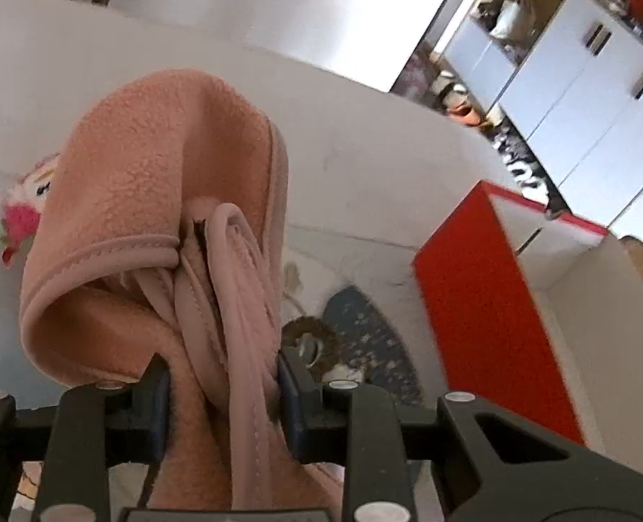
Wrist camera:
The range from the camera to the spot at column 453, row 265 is 43.5 centimeters.
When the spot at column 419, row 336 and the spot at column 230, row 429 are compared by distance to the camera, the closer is the spot at column 230, row 429.
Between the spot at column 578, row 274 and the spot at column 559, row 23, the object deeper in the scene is the spot at column 559, row 23.
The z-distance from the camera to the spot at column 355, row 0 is 129.8 centimeters.
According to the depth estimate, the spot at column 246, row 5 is 124.3 centimeters from the camera.
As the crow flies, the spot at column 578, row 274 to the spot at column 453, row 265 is 20.3 centimeters.
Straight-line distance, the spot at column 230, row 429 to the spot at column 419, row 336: 34.2 centimeters.
